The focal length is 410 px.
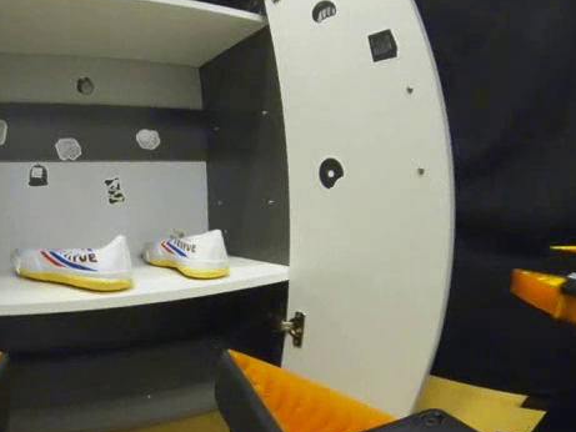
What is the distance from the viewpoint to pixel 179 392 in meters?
0.530

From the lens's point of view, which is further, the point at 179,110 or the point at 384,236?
the point at 179,110

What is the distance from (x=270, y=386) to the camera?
0.131m

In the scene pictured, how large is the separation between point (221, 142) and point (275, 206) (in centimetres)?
20.6

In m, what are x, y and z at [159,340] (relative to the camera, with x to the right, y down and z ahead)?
(-0.228, 0.276, 0.709)

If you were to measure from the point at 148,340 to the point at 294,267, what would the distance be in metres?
0.340

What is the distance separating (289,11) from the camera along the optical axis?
0.547 metres

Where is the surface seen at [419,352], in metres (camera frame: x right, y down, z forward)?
(0.168, 0.171, 0.420)

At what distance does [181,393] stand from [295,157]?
0.421 m

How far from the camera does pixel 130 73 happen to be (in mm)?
685

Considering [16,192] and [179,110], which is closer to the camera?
[16,192]

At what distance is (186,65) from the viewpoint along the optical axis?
0.761 m

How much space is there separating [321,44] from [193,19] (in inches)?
8.75

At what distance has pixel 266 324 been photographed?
62.8cm

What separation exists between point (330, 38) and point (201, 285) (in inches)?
16.04

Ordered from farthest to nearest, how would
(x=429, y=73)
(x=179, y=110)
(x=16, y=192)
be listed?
(x=179, y=110)
(x=16, y=192)
(x=429, y=73)

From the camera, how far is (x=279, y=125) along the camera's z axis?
603 mm

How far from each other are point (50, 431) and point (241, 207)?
0.498 m

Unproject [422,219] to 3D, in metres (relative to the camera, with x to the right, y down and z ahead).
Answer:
(0.152, 0.007, 0.423)

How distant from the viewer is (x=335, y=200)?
521 millimetres

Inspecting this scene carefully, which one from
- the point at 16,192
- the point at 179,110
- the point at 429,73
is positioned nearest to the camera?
the point at 429,73

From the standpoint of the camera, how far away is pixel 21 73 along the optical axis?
0.546 m
